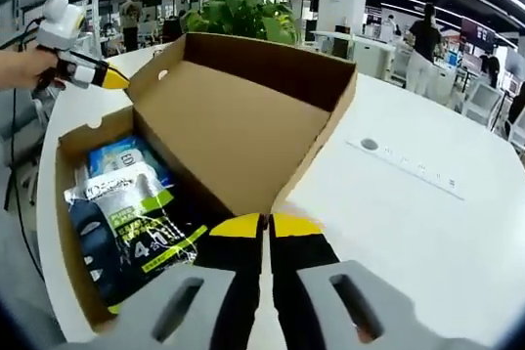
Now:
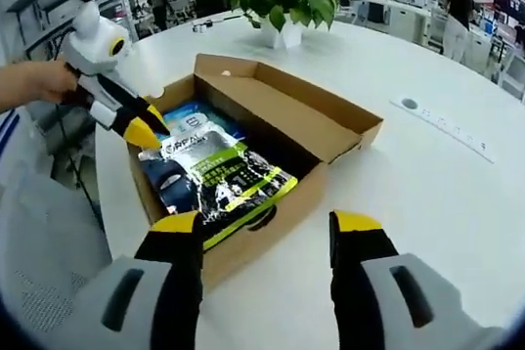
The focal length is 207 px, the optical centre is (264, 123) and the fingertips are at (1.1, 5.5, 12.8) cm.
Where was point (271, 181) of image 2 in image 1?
[194, 242]
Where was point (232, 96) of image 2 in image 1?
[163, 136]
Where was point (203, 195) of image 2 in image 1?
[121, 249]
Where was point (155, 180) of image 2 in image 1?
[77, 224]
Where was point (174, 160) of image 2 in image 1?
[97, 204]
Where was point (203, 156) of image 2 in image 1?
[126, 204]
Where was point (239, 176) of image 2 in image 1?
[159, 232]
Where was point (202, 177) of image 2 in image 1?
[120, 229]
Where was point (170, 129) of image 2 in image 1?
[103, 165]
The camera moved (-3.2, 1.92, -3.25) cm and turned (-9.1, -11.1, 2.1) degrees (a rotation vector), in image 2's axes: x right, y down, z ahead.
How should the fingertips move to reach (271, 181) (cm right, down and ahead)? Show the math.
Same point in image 1: (194, 242)
Lens distortion: too large to triangulate
Depth ≈ 20.4 cm
Right of the camera ≈ 0.6 cm
Down from the camera ≈ 5.9 cm
From the fingertips = (right, down, depth) - fingertips = (0.6, 5.9, 20.4) - (1.1, 5.5, 12.8) = (-0.5, 0.4, 7.6) cm
Between the fingers? no
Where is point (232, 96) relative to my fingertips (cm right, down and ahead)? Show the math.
Same point in image 1: (163, 136)
Lens distortion: too large to triangulate
Depth ≈ 28.8 cm
Right of the camera ≈ -4.6 cm
Down from the camera ≈ -3.9 cm
From the fingertips = (right, down, depth) - fingertips = (-4.6, -3.9, 28.8) - (1.1, 5.5, 12.8) = (-5.7, -9.4, 16.0) cm
Between the fingers? no
